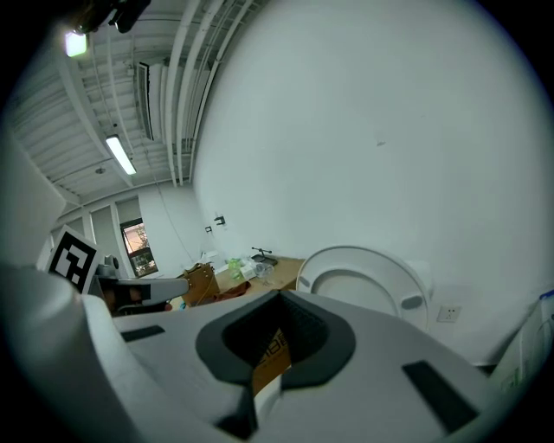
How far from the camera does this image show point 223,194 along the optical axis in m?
1.346

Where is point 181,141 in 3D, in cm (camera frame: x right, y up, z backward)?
(-154.9, 131.9, -159.3)

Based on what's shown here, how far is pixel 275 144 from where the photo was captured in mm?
608

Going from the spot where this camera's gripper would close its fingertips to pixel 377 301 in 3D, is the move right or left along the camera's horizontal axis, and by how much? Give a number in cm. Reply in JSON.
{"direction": "right", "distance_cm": 21.5}

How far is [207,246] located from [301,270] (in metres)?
3.420

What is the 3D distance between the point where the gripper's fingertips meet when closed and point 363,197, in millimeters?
428

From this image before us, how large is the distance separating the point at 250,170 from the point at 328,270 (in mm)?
782

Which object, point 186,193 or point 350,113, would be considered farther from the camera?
point 186,193

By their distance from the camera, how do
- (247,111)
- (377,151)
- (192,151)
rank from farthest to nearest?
(192,151) → (247,111) → (377,151)

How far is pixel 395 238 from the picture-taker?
0.337 metres

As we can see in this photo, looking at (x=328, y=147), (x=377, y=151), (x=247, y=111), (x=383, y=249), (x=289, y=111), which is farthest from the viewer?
(x=247, y=111)

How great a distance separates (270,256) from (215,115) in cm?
149.8

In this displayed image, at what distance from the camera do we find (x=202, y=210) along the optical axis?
2.650 metres

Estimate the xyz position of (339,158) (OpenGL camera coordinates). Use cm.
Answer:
(21.5, 23.1, -40.9)

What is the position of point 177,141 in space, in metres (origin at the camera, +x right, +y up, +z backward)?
(-1.553, 1.277, -1.521)

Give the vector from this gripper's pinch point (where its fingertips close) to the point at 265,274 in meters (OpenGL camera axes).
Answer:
(-0.064, -0.214, -0.556)

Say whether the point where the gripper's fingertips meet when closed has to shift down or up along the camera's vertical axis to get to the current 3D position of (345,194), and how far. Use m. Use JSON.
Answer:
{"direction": "up", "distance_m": 0.160}

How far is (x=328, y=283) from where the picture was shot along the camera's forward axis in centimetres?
31.2

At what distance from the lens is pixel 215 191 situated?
1553mm

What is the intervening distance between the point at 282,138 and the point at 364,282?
0.652m

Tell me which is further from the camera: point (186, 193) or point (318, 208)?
point (186, 193)

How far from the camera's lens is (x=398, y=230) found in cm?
32.6

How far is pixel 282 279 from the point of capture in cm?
55.5

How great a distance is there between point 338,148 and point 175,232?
3.691m

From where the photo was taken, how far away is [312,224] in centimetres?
58.2

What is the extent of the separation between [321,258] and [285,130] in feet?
1.890

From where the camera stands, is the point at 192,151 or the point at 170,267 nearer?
the point at 192,151
